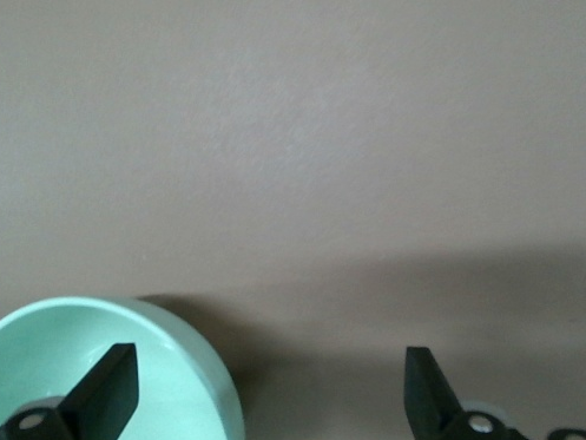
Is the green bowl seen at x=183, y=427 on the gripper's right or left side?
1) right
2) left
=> 2
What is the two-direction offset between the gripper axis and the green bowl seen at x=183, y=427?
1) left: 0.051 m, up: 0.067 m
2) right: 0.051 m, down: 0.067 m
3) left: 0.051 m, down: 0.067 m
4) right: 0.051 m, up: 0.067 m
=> 3
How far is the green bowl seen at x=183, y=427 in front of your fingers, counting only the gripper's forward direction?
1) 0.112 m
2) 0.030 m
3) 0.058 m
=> 3
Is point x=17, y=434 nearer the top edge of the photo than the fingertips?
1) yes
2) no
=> 2
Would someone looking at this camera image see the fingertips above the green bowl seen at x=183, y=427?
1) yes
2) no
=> 1
